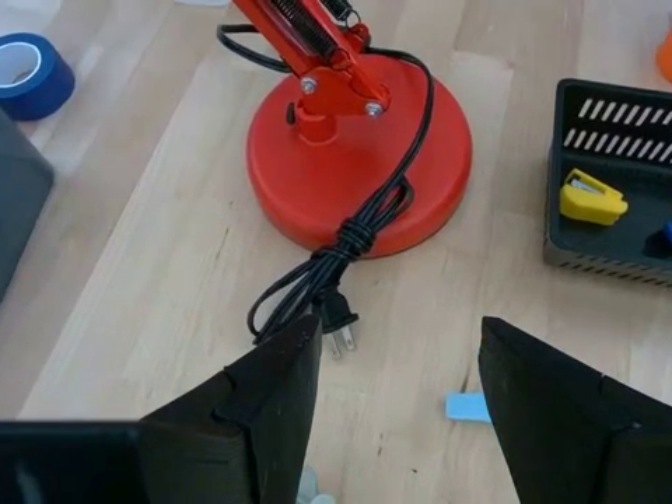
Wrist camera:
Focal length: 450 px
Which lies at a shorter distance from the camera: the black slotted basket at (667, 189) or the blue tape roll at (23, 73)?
The black slotted basket
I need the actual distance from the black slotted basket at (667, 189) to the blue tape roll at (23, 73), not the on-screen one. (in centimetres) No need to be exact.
Roughly 45 centimeters
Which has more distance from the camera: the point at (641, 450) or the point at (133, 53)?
The point at (133, 53)
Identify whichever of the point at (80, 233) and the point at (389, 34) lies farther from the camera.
The point at (389, 34)
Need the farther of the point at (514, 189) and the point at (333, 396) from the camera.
The point at (514, 189)
